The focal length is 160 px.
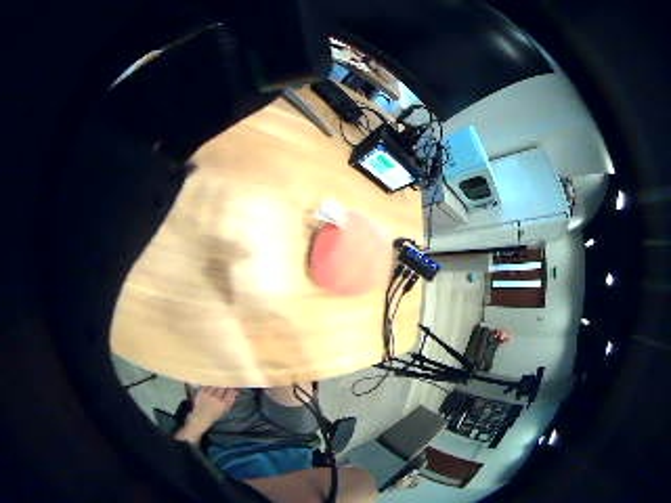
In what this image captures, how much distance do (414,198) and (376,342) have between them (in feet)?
1.335

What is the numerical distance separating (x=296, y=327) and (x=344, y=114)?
45.7cm

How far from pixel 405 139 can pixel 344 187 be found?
15.0 centimetres

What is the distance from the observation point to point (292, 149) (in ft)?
0.855

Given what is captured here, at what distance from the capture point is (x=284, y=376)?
0.647 ft

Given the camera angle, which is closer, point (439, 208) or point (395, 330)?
point (395, 330)

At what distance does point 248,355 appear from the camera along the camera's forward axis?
0.179m

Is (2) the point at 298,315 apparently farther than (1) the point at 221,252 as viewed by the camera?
Yes

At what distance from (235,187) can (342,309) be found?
27.0cm

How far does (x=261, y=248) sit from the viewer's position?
21.7 centimetres

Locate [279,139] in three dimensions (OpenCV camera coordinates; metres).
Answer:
(-0.113, -0.192, 0.250)

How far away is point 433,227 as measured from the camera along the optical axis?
1.029 meters

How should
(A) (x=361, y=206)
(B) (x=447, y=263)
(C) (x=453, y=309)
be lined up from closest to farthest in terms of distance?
(A) (x=361, y=206)
(B) (x=447, y=263)
(C) (x=453, y=309)

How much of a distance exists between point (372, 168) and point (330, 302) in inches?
10.83

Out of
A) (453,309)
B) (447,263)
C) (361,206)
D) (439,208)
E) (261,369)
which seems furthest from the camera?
(453,309)

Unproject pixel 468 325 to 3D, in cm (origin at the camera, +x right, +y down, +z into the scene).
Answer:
(206.7, 135.1, 189.5)

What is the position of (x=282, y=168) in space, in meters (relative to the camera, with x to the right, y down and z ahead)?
(-0.100, -0.127, 0.247)

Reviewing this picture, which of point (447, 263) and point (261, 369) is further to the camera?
point (447, 263)

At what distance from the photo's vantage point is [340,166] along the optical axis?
312 mm

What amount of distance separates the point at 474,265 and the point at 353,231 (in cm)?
137.2

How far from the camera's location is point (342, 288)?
270 millimetres

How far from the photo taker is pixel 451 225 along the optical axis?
0.907 metres

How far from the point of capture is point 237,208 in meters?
0.206
